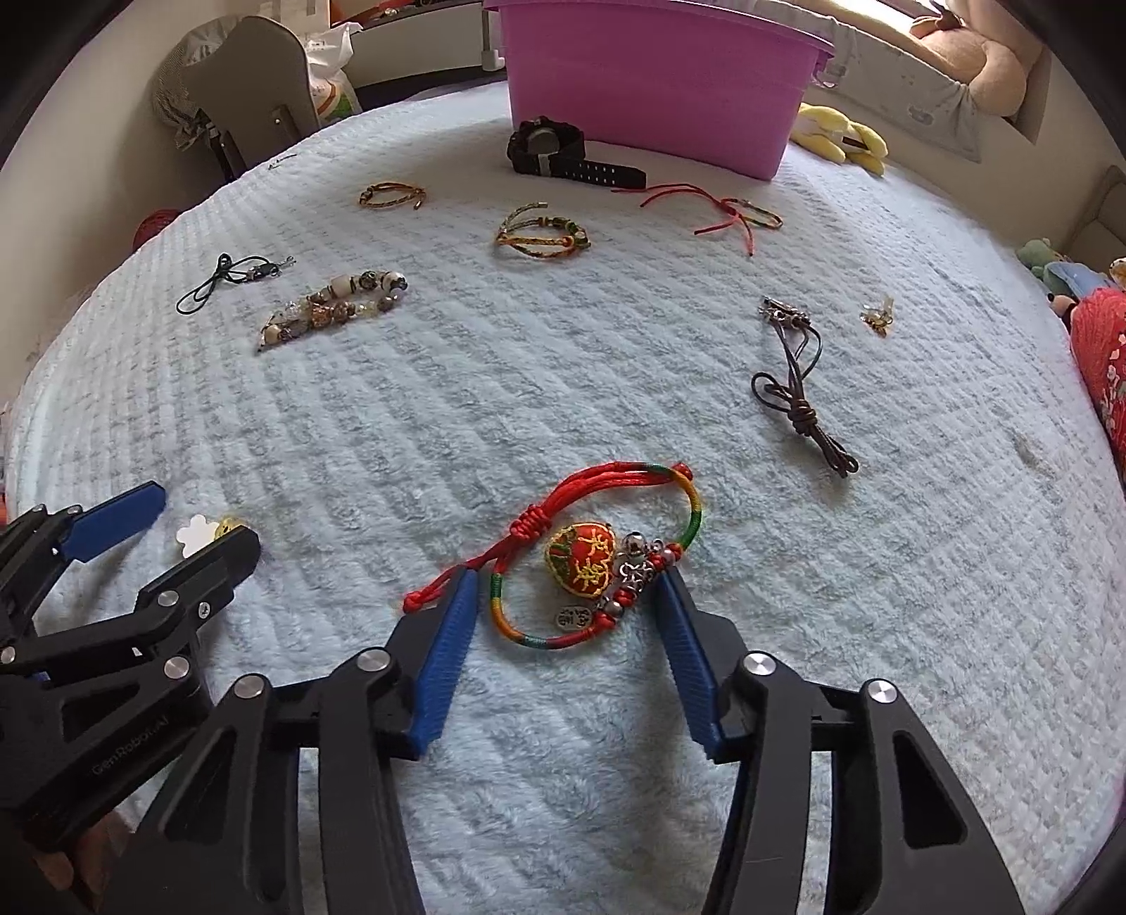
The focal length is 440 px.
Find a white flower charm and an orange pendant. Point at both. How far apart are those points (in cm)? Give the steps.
White flower charm: at (197, 535), depth ≈ 11.5 cm
Orange pendant: at (580, 551), depth ≈ 11.4 cm
Offset in the image plane ≈ 13.9 cm
Depth offset = 11.5 − 11.4 = 0.1 cm
Distance = √(offset in the image plane² + depth offset²) = √(13.9² + 0.1²) = 13.9 cm
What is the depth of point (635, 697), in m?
0.101
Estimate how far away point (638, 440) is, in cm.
14.4
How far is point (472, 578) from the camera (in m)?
0.110
